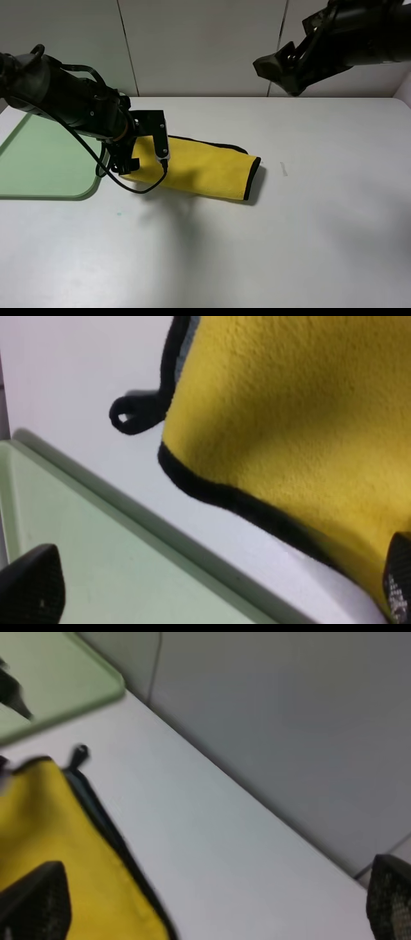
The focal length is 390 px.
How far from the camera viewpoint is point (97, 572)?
319mm

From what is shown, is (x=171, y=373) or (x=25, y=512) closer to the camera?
(x=171, y=373)

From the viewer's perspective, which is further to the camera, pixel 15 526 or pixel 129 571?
pixel 15 526

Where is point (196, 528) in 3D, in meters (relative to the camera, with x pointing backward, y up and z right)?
(-0.226, -0.035, -0.005)

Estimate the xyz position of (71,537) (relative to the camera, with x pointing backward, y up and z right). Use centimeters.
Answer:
(-32.8, -5.9, -11.1)

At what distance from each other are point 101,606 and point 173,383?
0.225 metres

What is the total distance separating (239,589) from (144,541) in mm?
77

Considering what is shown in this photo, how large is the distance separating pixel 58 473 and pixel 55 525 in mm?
57

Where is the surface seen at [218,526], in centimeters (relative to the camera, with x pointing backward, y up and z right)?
(-21.4, -3.3, 0.7)

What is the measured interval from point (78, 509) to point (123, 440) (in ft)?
0.304

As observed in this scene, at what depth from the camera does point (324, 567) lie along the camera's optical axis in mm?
178

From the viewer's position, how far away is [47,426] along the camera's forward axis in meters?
0.300

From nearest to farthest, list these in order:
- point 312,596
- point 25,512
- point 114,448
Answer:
point 312,596 < point 114,448 < point 25,512

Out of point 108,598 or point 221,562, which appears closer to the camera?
point 221,562

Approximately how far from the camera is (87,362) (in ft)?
0.786

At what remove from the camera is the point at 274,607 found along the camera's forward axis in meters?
0.207

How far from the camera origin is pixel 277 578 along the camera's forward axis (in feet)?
0.653

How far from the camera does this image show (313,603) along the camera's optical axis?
0.622ft

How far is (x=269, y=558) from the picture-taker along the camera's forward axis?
19.8 centimetres

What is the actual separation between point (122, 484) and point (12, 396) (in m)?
0.139

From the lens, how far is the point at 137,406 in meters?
0.215

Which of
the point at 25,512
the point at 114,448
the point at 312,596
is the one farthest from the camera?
the point at 25,512
